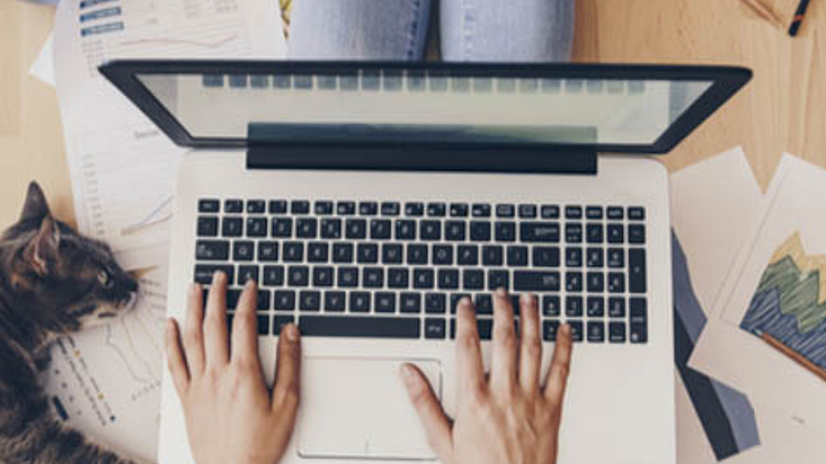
What depth does the camera see the laptop keyboard at in m?
Answer:
Roughly 0.673 meters.
From end to end, how long is the laptop keyboard in m?
Answer:
My estimate is 0.324 meters.
